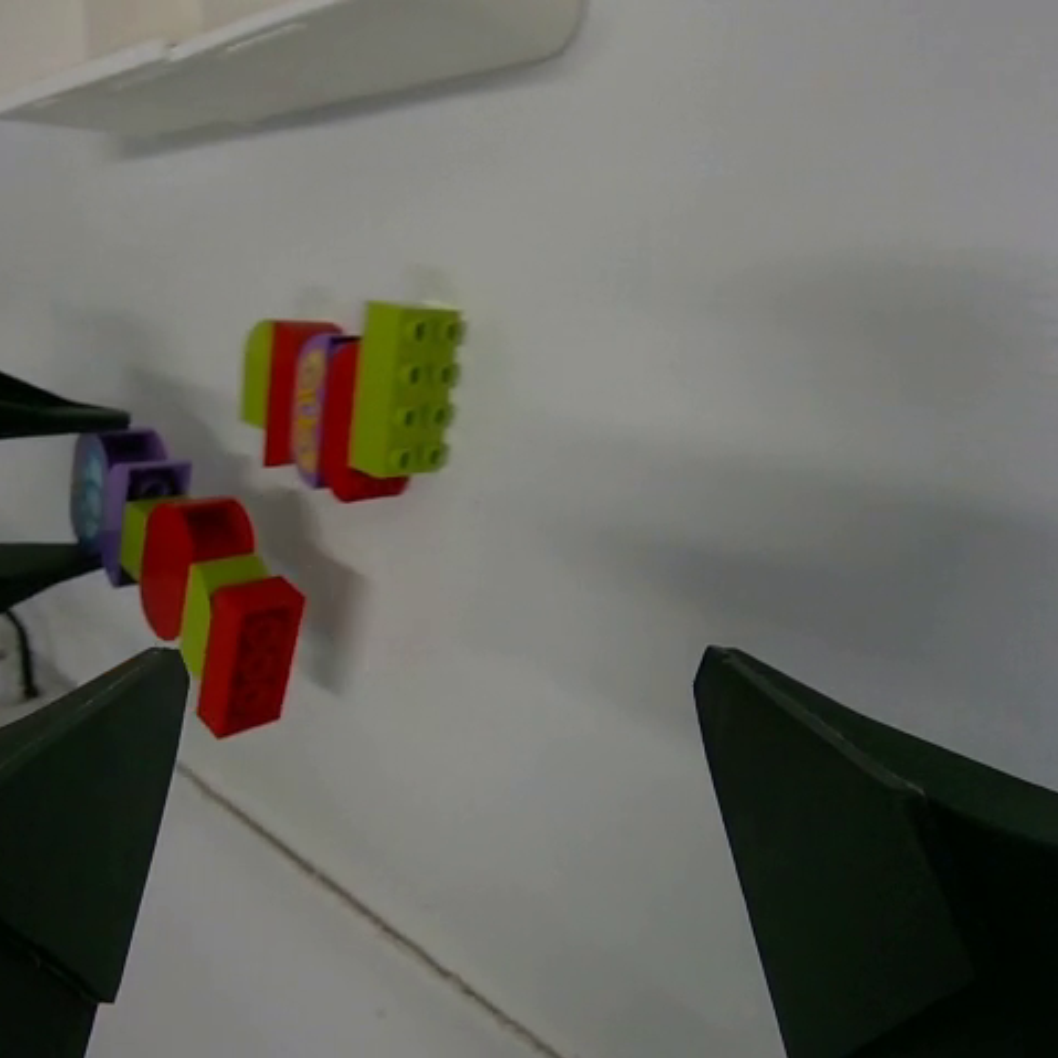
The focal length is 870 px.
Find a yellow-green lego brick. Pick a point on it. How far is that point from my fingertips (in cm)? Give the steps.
Where the fingertips would meet: at (439, 667), depth ≈ 14.9 cm
Yellow-green lego brick: at (407, 374), depth ≈ 31.3 cm
Ahead = object depth − fingertip depth = 31.3 − 14.9 = 16.4 cm
Right of the fingertips ≈ -1.5 cm
Down from the fingertips ≈ -8.2 cm
Total distance = √(ahead² + right² + down²) = √(16.4² + (-1.5)² + (-8.2)²) = 18.4 cm
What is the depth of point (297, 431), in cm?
35.8
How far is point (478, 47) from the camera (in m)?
0.284
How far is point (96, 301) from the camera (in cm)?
52.6
